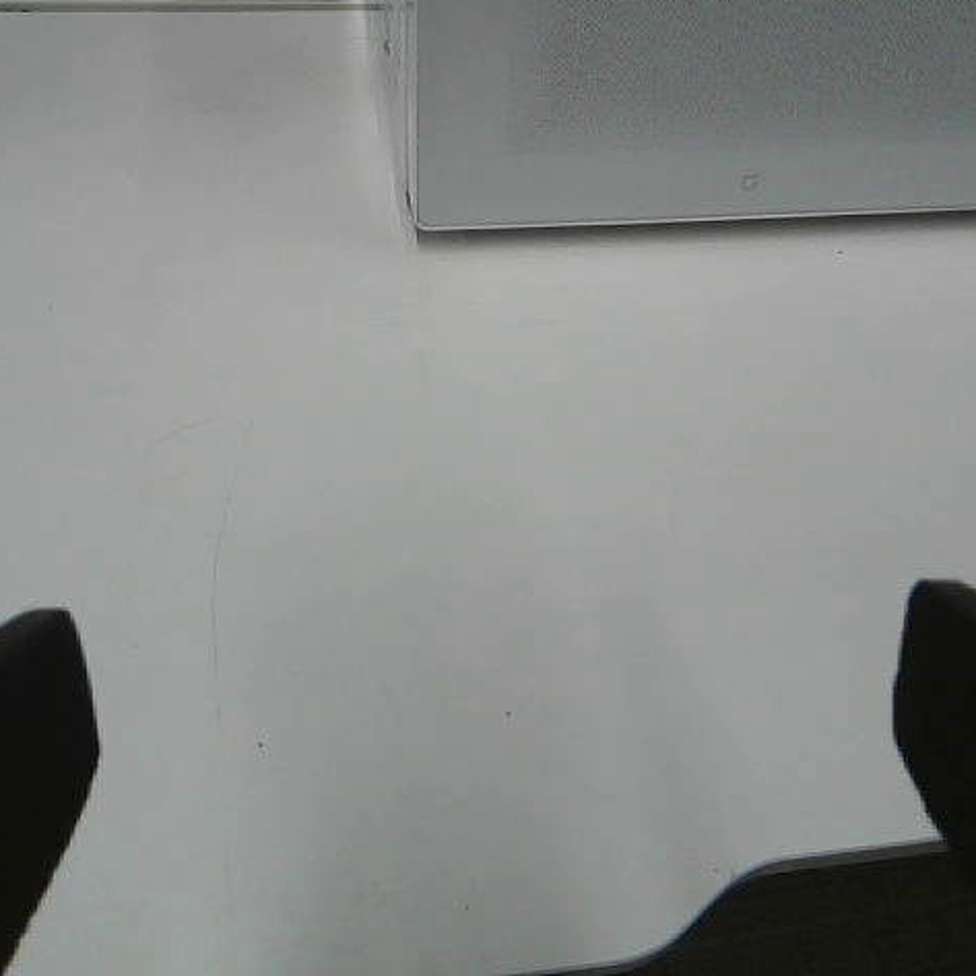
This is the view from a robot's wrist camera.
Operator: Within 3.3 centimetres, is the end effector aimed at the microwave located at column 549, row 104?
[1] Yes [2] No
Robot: [2]
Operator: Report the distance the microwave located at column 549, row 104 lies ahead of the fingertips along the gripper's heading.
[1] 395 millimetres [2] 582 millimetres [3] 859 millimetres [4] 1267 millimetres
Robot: [1]
